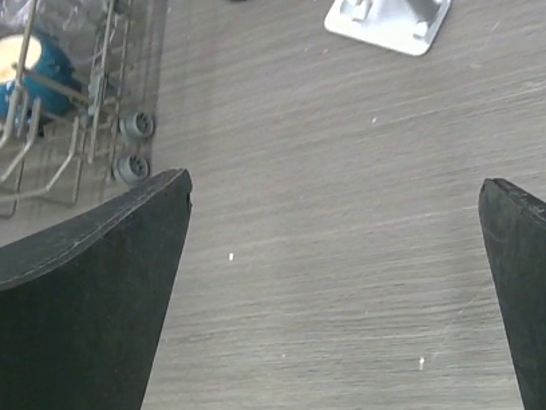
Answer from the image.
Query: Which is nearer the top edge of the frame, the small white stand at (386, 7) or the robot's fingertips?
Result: The small white stand at (386, 7)
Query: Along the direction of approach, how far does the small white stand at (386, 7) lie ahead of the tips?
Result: 30.8 centimeters
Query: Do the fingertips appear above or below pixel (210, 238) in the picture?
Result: Above
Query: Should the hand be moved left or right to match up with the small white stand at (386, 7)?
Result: Right
